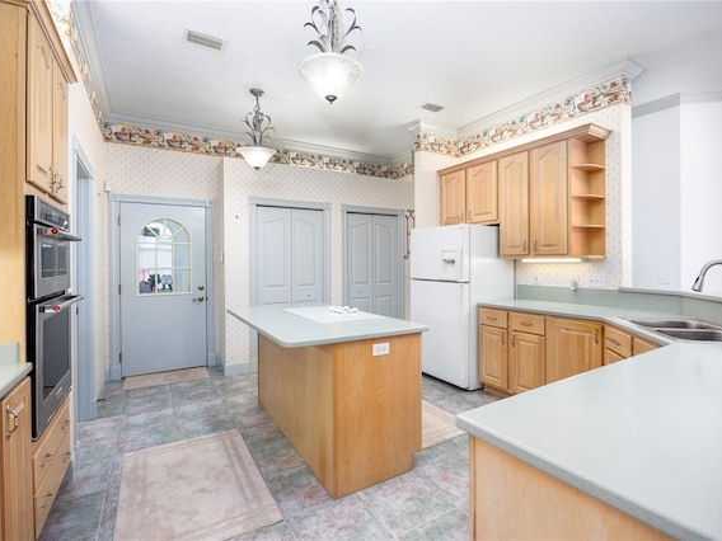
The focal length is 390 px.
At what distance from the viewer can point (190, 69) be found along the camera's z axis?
3288 mm

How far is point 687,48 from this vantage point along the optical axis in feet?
9.28

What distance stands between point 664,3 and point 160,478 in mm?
4212

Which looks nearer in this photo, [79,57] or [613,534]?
[613,534]

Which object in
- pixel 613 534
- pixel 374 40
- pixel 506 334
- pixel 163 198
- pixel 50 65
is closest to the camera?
pixel 613 534

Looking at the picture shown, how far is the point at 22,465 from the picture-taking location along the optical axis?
1.53 meters

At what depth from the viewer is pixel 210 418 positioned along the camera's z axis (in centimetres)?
324

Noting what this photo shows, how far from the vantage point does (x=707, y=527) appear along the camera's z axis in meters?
0.52

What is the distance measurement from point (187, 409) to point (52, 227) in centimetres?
217

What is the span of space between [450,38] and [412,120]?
63.2 inches

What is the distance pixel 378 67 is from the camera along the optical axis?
3231 mm

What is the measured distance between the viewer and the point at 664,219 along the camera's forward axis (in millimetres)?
3642

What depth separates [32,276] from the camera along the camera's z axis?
5.41 ft

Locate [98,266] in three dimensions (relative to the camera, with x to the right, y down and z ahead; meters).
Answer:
(-2.46, -0.04, 3.76)

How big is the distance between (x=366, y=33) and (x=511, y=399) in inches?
105

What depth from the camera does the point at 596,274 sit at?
332cm

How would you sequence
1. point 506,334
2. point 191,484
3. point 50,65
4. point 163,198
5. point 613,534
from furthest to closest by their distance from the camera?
point 163,198 → point 506,334 → point 191,484 → point 50,65 → point 613,534

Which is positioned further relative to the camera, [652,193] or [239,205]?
[239,205]

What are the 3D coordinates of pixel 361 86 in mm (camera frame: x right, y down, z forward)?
(13, -1691, 3586)

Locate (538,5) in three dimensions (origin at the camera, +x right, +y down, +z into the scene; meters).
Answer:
(1.12, -1.67, 2.42)

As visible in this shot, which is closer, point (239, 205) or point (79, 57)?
point (79, 57)

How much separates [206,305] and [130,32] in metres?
2.87

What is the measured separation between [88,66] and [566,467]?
3981mm
